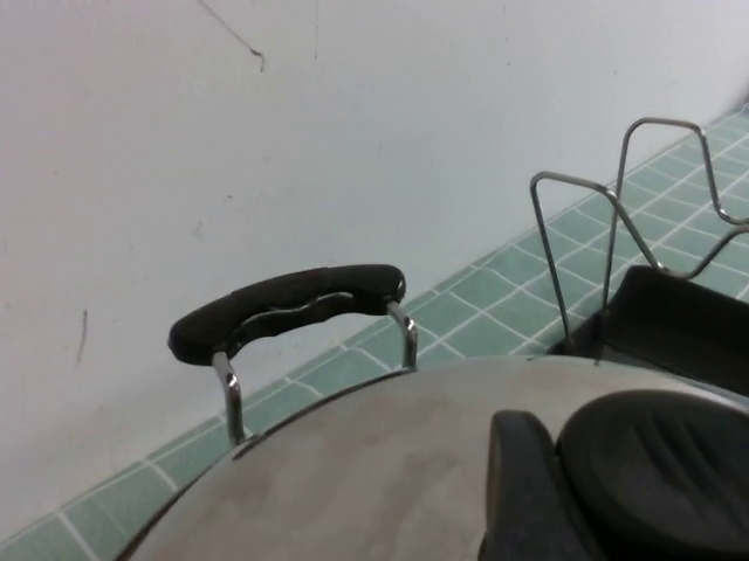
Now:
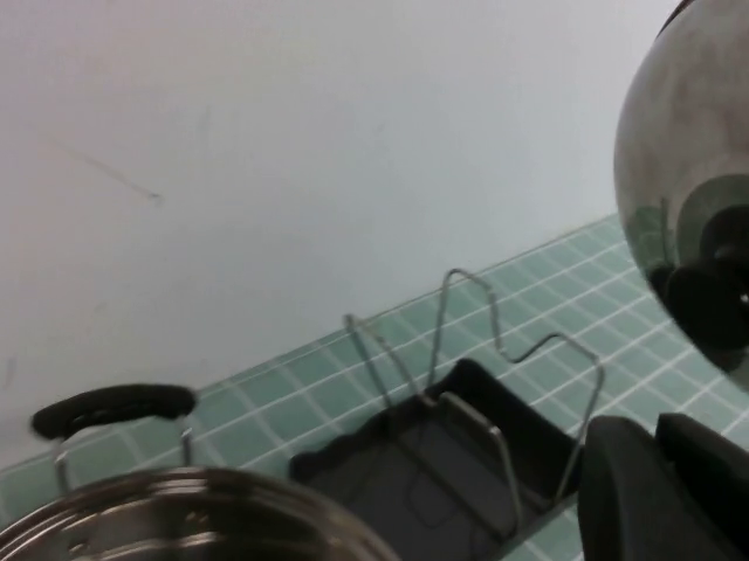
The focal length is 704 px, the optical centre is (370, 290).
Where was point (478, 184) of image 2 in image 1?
[598, 60]
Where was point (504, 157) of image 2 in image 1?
[623, 23]
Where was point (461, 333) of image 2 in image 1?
[600, 255]
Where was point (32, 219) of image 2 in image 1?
[109, 83]
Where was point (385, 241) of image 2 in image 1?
[509, 138]
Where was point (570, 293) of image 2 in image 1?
[699, 200]
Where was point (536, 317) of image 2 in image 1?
[676, 226]
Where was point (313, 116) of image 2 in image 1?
out of view
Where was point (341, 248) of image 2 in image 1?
[465, 147]
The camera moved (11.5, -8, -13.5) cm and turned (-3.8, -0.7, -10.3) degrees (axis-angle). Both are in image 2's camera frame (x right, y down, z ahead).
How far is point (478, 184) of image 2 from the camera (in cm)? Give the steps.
Match in image 1: (598, 60)
Lens distortion: small
Without the rotation = (598, 60) rotated by (3.8, 0.7, 10.3) degrees = (656, 53)
Shift in x = 656 - 478 = 178 px
Pixels from centre = 656 - 370 = 286 px
Depth = (focal length * move right - pixels from centre * move ahead) / shift = (704 * 11.5 - 286 * (-13.5)) / 178 = (8096 - (-3861)) / 178 = 11957 / 178 = 67.2 cm
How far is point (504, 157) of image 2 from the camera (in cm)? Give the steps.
Match in image 1: (623, 23)
Lens distortion: small
Without the rotation = (623, 23) rotated by (3.8, 0.7, 10.3) degrees = (689, 19)
Shift in x = 689 - 504 = 185 px
Pixels from centre = 689 - 370 = 319 px
Depth = (focal length * move right - pixels from centre * move ahead) / shift = (704 * 11.5 - 319 * (-13.5)) / 185 = (8096 - (-4306.5)) / 185 = 12402.5 / 185 = 67.0 cm
